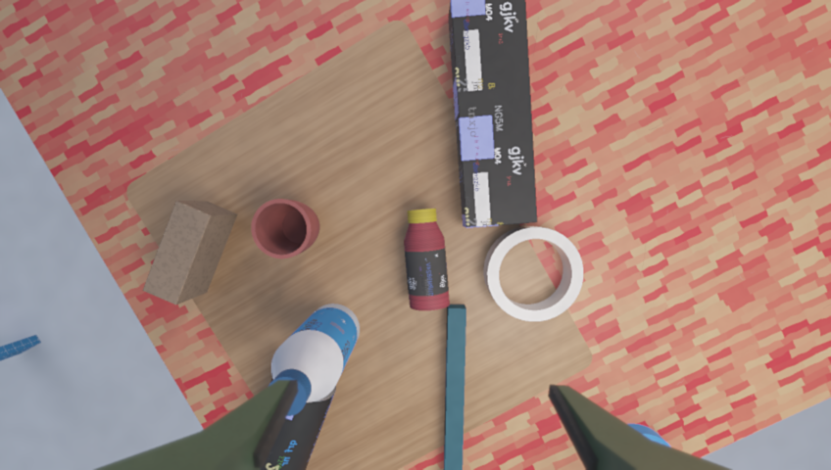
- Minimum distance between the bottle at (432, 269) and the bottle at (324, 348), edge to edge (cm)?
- 6.3 centimetres
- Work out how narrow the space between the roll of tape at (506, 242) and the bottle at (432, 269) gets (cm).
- 4.1 centimetres
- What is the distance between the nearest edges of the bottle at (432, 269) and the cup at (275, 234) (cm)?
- 8.8 centimetres
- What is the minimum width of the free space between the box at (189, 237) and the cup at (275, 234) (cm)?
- 4.2 centimetres
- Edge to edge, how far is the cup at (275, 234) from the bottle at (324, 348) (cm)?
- 6.4 centimetres
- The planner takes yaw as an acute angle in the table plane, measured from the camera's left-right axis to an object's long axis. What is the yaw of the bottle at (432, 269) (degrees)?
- 85°
